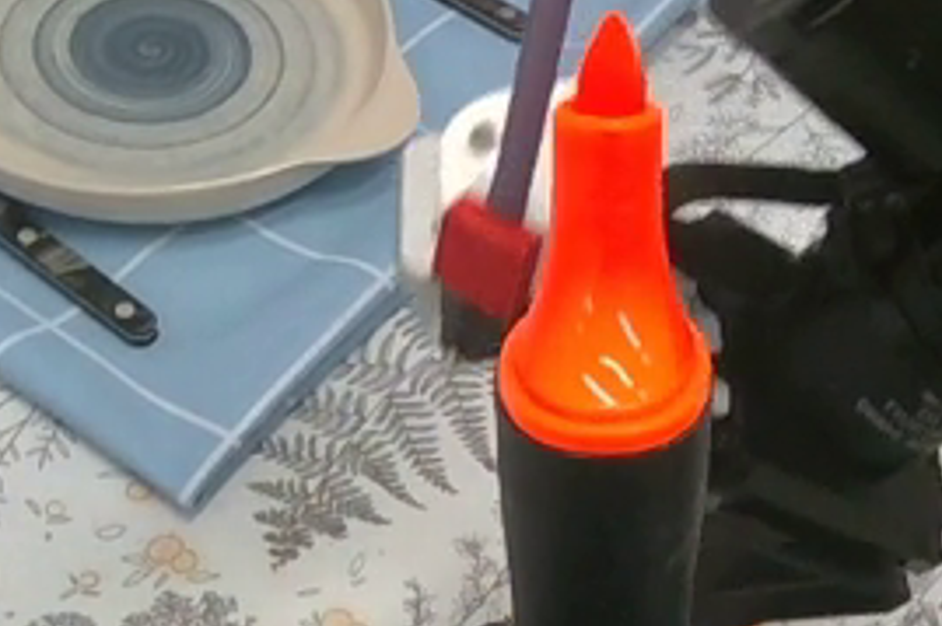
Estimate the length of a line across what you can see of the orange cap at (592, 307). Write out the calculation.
True size ≈ 2.4 cm
Opposite edges: (554, 111), (620, 452)
Size in the image = √((620 - 554)² + (452 - 111)²) = 347 px
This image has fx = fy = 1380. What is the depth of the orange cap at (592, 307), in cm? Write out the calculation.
Distance from the camera = focal length · true size / size in the image = 1380 · 2.4 / 347 = 9.5 cm
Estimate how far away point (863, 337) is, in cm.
29.8
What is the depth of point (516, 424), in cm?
10.0
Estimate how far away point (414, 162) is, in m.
0.281
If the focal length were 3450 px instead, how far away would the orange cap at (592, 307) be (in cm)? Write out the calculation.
Distance from the camera = focal length · true size / size in the image = 3450 · 2.4 / 347 = 23.9 cm
